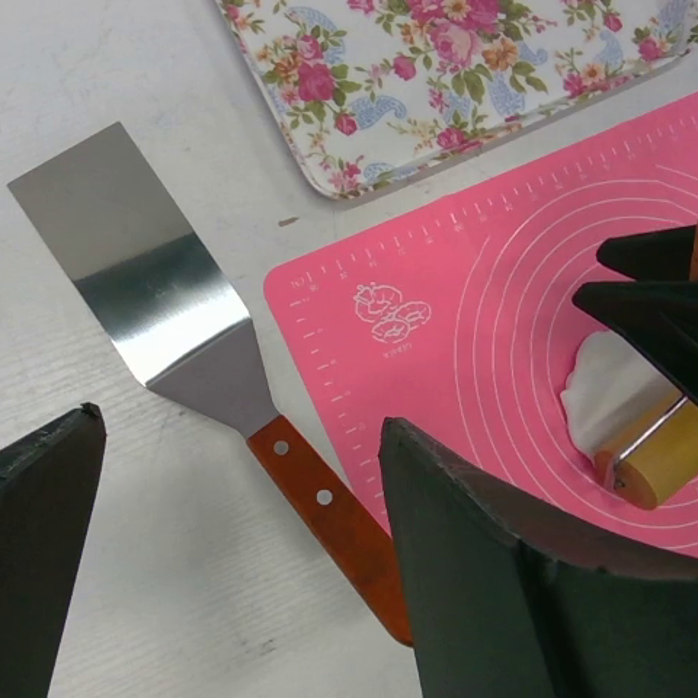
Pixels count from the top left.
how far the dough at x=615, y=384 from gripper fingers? 30.9 cm
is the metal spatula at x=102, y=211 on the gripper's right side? no
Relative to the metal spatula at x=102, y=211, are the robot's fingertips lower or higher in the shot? lower
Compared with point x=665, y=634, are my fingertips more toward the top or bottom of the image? top
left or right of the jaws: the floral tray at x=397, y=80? right
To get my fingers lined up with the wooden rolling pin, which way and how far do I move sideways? 22.1 cm right
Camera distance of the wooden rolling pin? 32.5 cm
